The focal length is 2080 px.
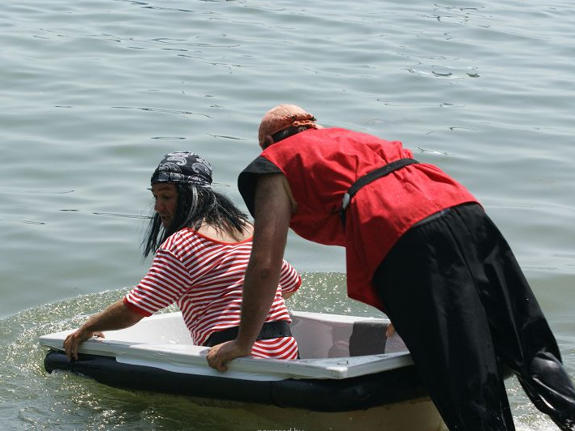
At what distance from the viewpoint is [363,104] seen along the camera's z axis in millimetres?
22982

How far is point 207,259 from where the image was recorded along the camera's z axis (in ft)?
31.4

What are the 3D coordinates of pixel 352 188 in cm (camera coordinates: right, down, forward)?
(25, -11, 809)

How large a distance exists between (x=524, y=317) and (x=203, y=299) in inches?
75.8

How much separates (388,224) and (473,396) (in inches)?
28.8

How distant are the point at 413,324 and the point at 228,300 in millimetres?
1838

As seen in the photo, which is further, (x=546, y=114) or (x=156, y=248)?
(x=546, y=114)

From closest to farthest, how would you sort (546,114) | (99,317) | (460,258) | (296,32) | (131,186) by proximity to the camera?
1. (460,258)
2. (99,317)
3. (131,186)
4. (546,114)
5. (296,32)

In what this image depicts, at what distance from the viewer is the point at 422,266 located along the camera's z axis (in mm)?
7886

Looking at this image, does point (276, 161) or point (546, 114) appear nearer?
point (276, 161)

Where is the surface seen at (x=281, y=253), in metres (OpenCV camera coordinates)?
(-0.02, 0.15, 8.26)

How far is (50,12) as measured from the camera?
31007mm

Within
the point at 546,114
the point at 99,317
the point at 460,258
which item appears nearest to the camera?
the point at 460,258

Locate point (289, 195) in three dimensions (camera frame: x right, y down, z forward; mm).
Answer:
(6, -79, 8266)

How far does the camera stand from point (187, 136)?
20.2m

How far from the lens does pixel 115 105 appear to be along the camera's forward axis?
22.2m

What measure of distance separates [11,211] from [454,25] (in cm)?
1622

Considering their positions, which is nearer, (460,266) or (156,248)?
(460,266)

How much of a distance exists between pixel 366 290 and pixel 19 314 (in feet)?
17.6

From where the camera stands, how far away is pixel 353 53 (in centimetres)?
2760

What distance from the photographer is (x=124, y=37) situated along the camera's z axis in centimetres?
2862

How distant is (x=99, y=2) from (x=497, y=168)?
49.5ft

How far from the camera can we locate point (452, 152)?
19.9m
